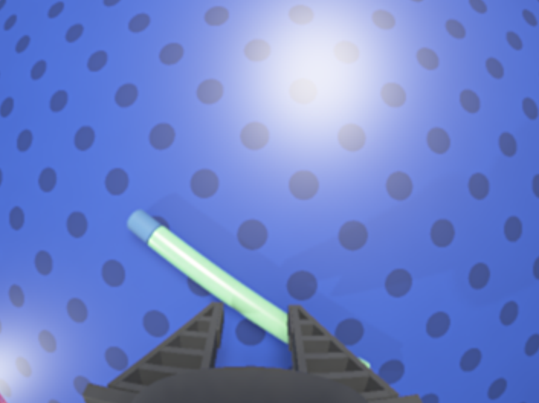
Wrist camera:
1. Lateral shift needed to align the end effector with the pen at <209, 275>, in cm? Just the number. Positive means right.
-1.8
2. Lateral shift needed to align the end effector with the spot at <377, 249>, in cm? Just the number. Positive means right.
5.1
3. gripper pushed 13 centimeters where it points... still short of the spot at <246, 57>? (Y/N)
N
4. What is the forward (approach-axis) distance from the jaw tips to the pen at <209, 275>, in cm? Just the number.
0.9
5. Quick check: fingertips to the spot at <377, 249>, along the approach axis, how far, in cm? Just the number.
1.9
